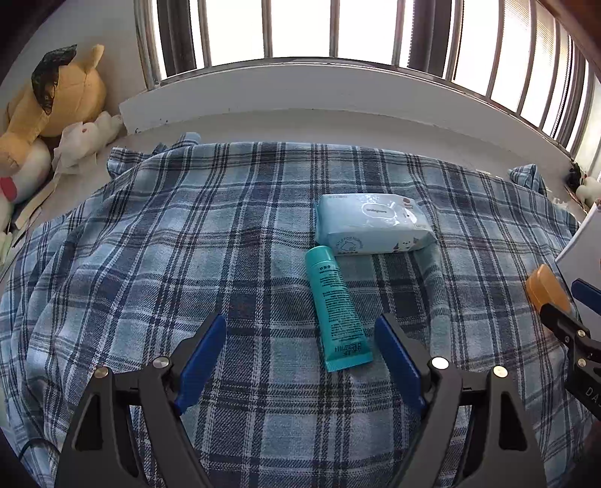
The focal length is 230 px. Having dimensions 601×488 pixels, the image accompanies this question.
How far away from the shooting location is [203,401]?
3.68 inches

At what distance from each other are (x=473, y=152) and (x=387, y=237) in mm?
331

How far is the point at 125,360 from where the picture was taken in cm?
9.7

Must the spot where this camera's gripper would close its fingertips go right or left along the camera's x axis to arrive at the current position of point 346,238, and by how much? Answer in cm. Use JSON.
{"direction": "right", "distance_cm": 2.8}

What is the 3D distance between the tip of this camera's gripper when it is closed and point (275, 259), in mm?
40

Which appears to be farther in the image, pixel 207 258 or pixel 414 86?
pixel 414 86

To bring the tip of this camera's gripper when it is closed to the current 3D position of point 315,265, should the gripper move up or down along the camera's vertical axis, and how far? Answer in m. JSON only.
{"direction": "up", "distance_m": 0.028}

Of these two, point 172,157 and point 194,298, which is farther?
point 172,157

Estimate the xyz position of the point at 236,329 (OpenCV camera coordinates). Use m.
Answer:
(-0.035, 0.042, 0.121)

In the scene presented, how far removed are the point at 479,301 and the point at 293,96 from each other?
1.295ft

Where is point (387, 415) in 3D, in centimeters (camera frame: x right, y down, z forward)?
(4.4, 8.2, 9.0)

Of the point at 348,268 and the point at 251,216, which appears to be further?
the point at 251,216

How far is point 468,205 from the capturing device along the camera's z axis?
0.616ft

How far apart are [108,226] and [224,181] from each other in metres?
0.127

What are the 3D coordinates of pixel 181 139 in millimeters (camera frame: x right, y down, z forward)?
(-149, -144, 237)

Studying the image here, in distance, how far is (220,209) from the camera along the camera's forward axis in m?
0.182

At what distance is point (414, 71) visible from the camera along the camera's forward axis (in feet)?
0.964

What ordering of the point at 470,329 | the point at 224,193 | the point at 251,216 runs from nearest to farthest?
the point at 470,329, the point at 251,216, the point at 224,193

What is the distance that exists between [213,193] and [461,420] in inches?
9.94

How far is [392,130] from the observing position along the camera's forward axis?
30.0 centimetres

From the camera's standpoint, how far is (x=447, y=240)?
0.160 metres

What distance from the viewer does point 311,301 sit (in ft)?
0.429

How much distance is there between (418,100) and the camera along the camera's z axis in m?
0.309

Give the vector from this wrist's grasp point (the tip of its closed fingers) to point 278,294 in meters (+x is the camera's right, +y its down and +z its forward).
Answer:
(-0.013, -0.011, 0.004)

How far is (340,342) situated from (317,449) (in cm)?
5.7

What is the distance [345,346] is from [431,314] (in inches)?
2.14

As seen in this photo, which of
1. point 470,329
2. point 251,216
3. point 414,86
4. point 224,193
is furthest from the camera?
point 414,86
